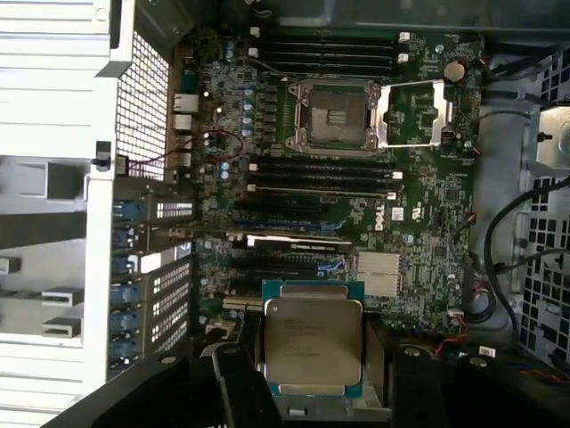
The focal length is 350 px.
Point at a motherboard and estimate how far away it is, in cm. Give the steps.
Position in the image: (329, 169)
Opposite edges: (184, 182), (472, 184)
Span in the image = √((472 - 184)² + (184 - 182)²) = 288 px
Actual span ≈ 29.8 cm
Depth = focal length · actual span / span in the image = 350 · 29.8 / 288 = 36.2 cm
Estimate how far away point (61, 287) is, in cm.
40.3
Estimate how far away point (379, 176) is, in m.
0.360
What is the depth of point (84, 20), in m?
0.237
